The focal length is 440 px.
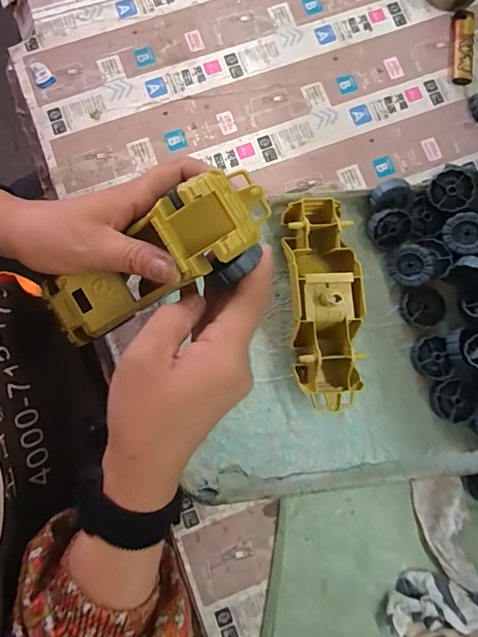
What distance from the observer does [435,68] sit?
0.45m

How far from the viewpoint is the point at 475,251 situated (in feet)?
1.35

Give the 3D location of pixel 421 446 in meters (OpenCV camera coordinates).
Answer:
(0.161, 0.108, 0.448)

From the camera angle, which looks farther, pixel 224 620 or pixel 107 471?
pixel 224 620

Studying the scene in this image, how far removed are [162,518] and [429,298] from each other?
0.30 metres

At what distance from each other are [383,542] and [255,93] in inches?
17.06

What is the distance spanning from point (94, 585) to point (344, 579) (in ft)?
0.82

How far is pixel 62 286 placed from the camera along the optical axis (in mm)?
289

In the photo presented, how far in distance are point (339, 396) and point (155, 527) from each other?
188mm

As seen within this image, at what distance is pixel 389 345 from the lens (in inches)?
17.43

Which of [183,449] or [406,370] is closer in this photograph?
[183,449]

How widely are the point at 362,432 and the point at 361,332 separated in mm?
88

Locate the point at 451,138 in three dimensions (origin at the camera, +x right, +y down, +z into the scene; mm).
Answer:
(219, -191, 456)

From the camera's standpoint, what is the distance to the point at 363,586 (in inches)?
17.28

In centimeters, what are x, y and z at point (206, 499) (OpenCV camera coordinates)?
(-3.1, 14.4, 39.6)

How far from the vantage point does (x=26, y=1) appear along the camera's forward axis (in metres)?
0.39

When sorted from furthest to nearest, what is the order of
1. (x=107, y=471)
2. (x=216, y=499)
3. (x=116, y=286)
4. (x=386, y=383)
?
(x=386, y=383), (x=216, y=499), (x=116, y=286), (x=107, y=471)

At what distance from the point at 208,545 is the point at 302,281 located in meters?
0.24

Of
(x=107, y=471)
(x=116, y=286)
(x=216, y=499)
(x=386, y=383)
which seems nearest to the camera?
(x=107, y=471)

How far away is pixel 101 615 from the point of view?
0.873 feet

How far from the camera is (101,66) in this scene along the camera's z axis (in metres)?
0.39

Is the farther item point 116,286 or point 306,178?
point 306,178

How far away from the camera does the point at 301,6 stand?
1.397ft
